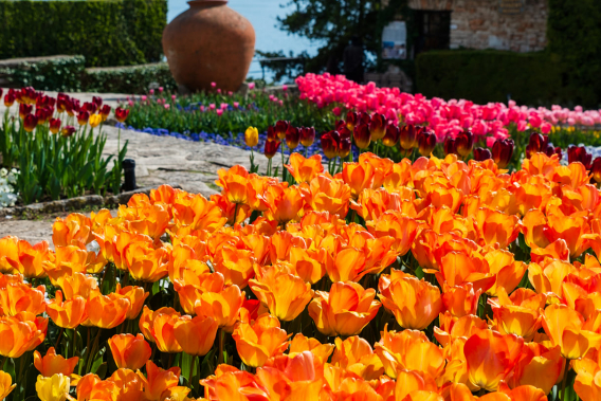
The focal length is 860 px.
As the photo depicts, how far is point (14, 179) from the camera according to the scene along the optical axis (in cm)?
665

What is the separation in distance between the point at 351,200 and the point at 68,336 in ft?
4.24

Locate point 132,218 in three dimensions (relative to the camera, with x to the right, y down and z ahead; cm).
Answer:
(-54, 6, 282)

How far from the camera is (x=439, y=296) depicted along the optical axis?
197 centimetres

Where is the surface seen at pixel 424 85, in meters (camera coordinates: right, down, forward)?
(3.08, -2.85, 21.09)

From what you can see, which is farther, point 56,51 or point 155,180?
point 56,51

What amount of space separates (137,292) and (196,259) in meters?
0.20

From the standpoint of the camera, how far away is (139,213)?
2.82 m

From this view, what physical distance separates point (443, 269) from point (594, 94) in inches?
724

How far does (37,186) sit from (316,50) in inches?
823

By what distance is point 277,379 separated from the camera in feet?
4.75

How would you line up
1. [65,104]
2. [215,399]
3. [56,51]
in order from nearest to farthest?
[215,399]
[65,104]
[56,51]

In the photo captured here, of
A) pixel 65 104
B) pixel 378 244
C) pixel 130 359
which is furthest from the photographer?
pixel 65 104

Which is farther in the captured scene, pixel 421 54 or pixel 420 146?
pixel 421 54

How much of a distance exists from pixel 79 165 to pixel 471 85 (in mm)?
14884

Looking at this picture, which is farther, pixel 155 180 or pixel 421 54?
pixel 421 54

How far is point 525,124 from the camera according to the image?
6983 mm

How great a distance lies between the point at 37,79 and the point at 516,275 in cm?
1834

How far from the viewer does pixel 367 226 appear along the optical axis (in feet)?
9.07

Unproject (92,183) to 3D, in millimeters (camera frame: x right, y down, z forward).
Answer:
(-1607, -132, 6746)

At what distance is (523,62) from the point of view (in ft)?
64.7

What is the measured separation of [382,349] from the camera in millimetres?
1647

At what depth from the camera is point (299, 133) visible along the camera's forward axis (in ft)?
15.7
